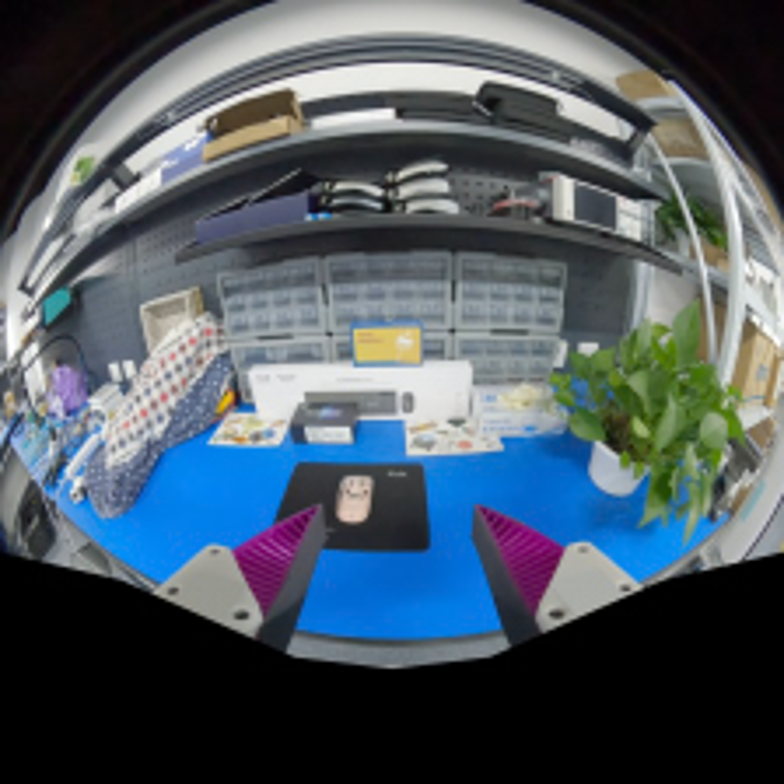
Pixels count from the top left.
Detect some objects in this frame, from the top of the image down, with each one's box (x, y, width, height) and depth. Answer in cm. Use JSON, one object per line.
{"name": "dark blue box", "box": [196, 172, 122, 70], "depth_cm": 49.8}
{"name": "patterned fabric bag", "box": [84, 315, 150, 203], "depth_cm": 65.8}
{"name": "yellow box", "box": [350, 322, 74, 46], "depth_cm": 65.8}
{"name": "small black box", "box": [290, 402, 70, 42], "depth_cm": 66.0}
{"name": "black mouse pad", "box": [276, 462, 154, 88], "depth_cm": 50.3}
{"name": "pink computer mouse", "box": [336, 476, 38, 49], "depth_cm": 50.5}

